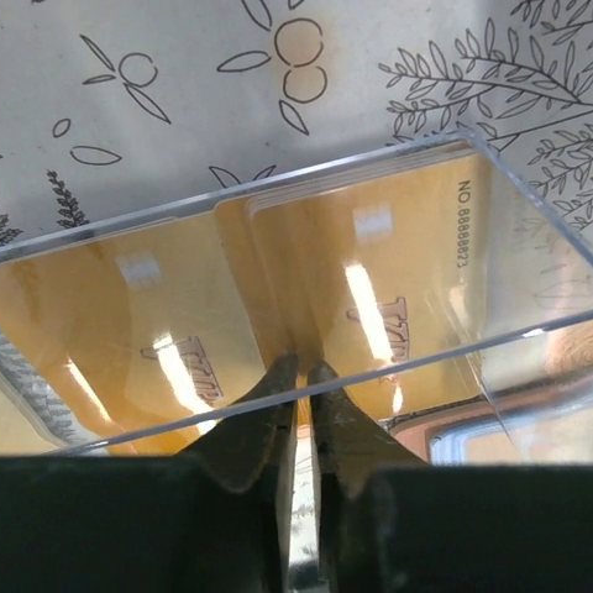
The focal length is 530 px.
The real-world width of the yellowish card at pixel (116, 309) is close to 59 mm.
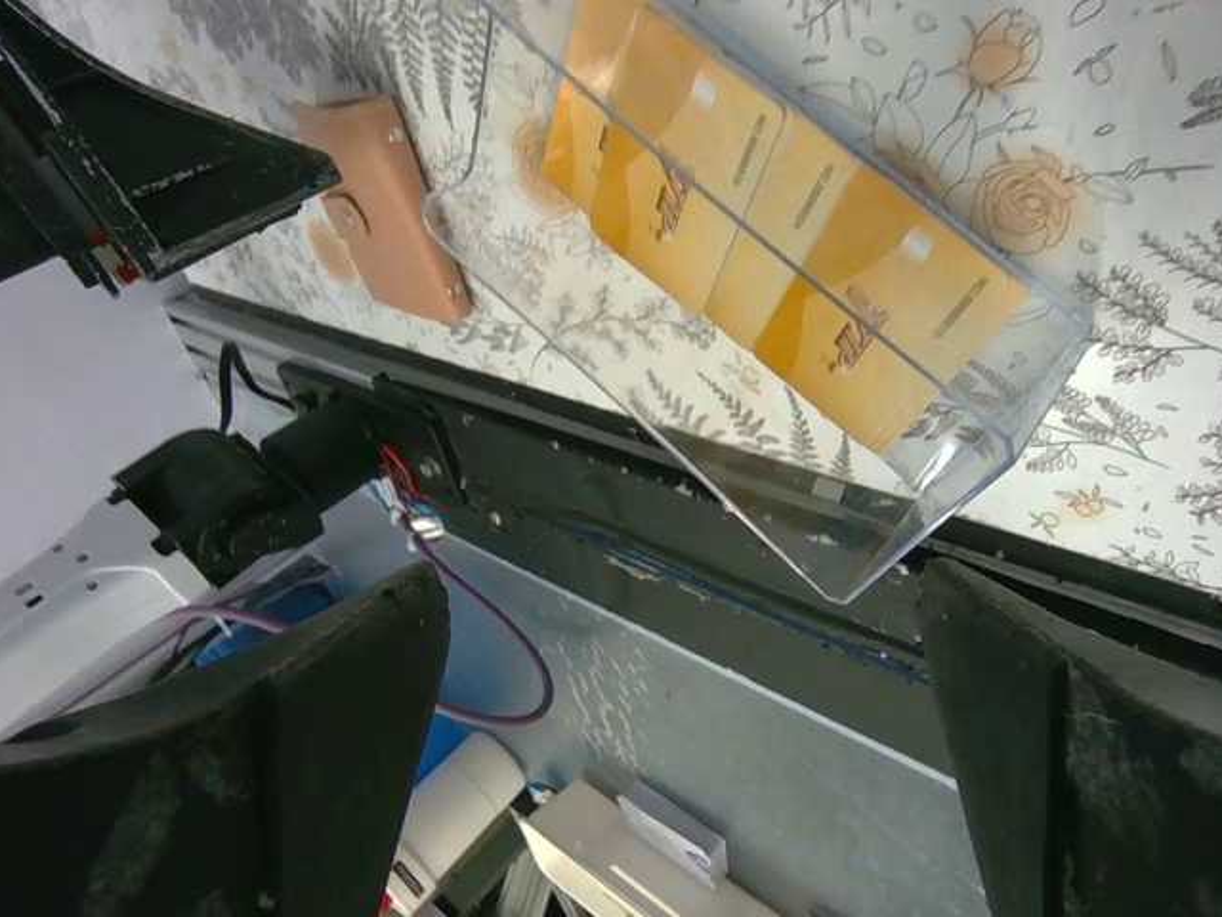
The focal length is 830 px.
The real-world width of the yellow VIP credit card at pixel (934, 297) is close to 60 mm.
